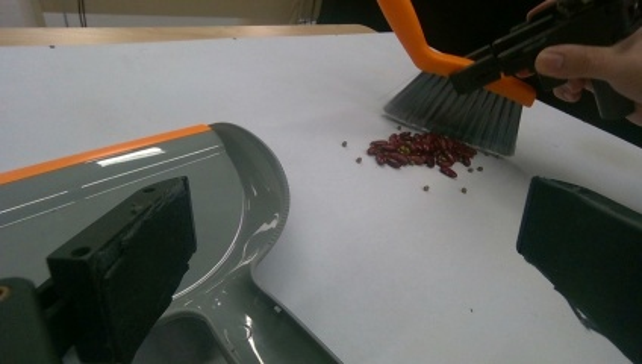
Tell me the distance between the camera and the beans at (420,149). Answer: Roughly 31.5cm.
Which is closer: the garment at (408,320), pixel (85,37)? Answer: No garment in view, so I can't say.
